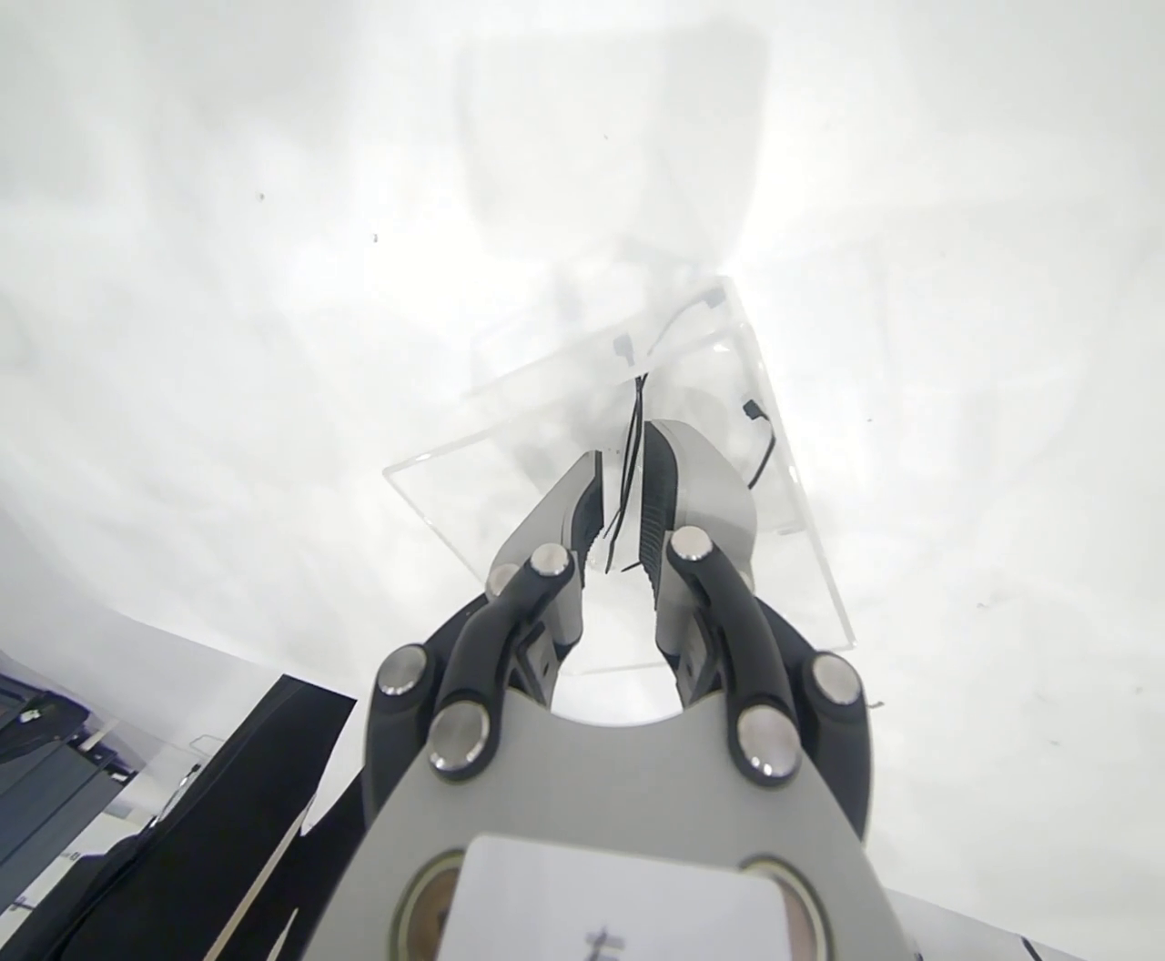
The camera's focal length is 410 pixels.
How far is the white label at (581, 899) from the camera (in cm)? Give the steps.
Actual size ≈ 3.8 cm
Opposite edges: (453, 899), (785, 899)
Size in the image = 785 − 453 = 332 px
Depth = focal length × actual size ÷ size in the image = 410 × 3.8 ÷ 332 = 4.7 cm
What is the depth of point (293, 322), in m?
0.13
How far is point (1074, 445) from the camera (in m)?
0.11
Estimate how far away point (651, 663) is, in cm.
20.1
